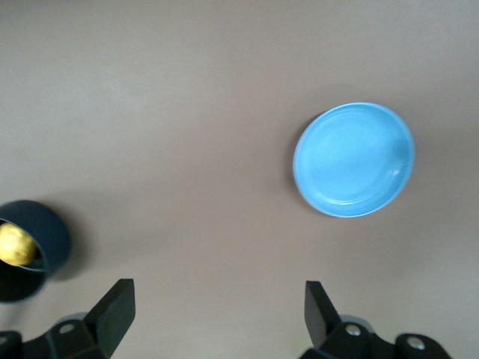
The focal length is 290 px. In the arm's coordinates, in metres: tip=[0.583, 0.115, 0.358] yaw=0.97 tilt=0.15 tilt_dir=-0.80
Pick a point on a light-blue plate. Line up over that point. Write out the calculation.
Light-blue plate: at (353, 162)
Going straight down, the gripper lands at: (239, 160)
Gap right in the image ≈ 0.199 m
Gap up in the image ≈ -0.003 m
Image right, in the arm's axes = (cos(yaw), sin(yaw)) = (cos(0.97), sin(0.97)) = (0.565, 0.825)
Image up, in the arm's axes = (-sin(yaw), cos(yaw)) = (-0.825, 0.565)
Move = gap right × image right + gap up × image up = 0.199 × (0.565, 0.825) + (-0.003) × (-0.825, 0.565) = (0.115, 0.162) m
Goal = tip + move = (0.583, 0.115) + (0.115, 0.162) = (0.698, 0.277) m
Distance to move = √(0.115² + 0.162²) = 0.199 m
Lined up already (within 0.02 m)? 0.199 ≥ 0.02, so no
